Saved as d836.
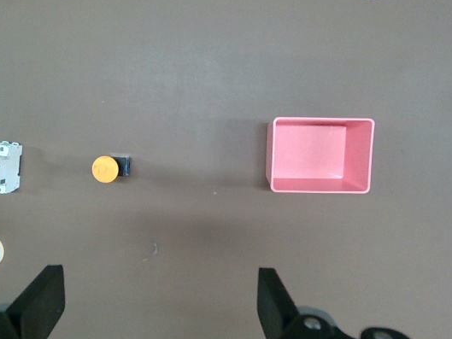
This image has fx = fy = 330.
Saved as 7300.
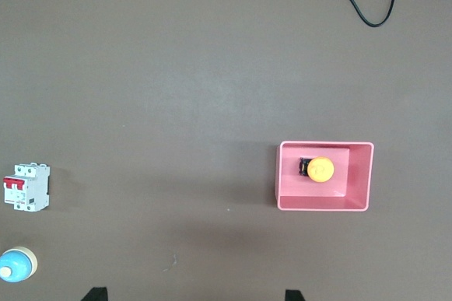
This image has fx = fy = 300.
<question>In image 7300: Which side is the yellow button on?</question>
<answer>Right</answer>
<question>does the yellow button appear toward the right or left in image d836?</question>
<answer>Left</answer>
